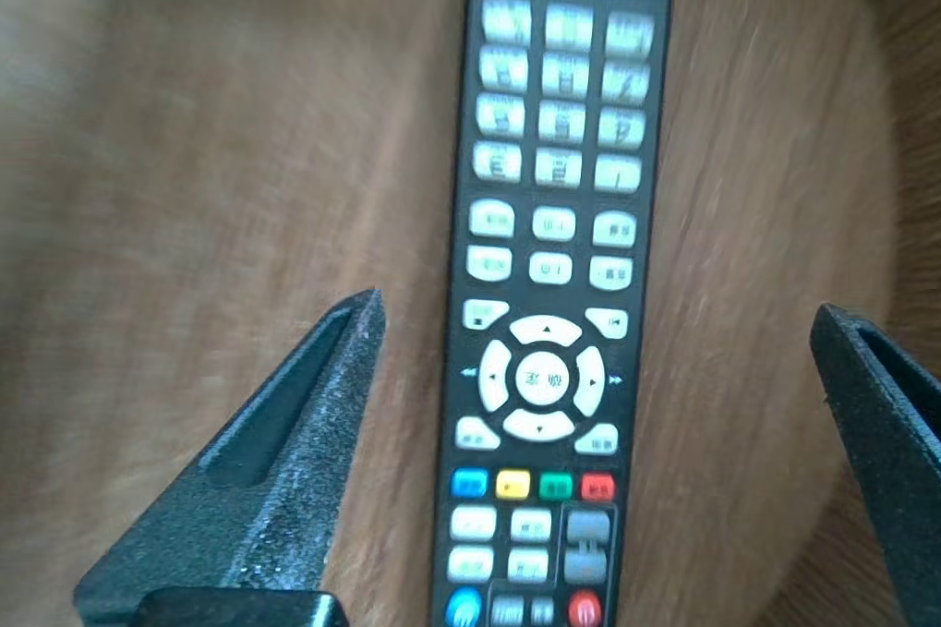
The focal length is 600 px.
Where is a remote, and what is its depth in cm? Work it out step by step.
Location: (545, 364)
Edge pixels: (447, 314), (640, 326)
Size in pixels = sqrt((640 - 447)^2 + (326 - 314)^2) = 193 px
True size ≈ 4.7 cm
Distance = focal length * true size / size in pixels = 600 * 4.7 / 193 = 14.6 cm
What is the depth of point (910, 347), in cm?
16.4
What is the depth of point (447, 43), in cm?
15.8
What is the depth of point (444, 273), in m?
0.160
